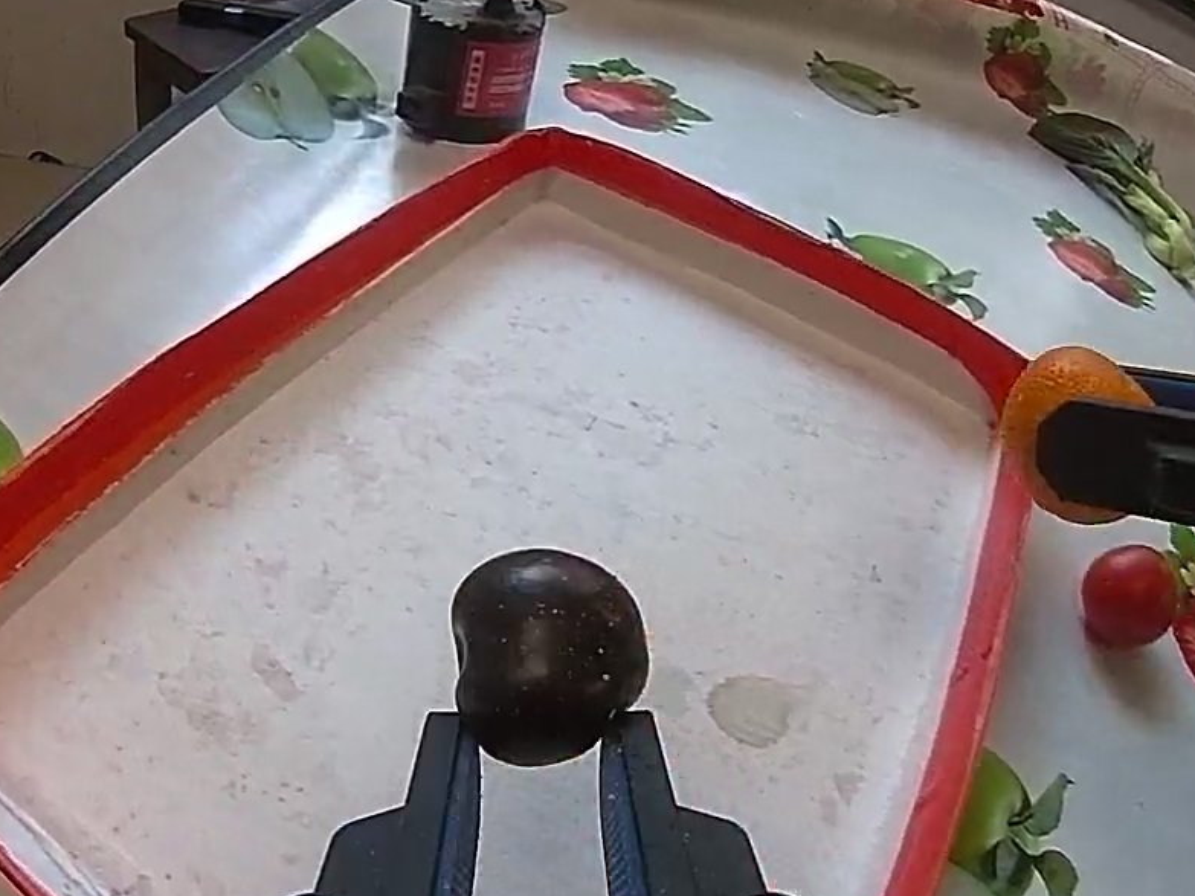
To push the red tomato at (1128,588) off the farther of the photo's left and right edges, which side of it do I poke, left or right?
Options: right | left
right
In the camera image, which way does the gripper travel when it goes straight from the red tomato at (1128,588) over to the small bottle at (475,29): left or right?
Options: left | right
left
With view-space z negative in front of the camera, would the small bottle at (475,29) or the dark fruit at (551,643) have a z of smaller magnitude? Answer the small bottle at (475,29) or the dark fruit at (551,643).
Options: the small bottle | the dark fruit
the dark fruit
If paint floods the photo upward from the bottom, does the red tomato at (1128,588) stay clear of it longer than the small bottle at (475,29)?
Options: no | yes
no
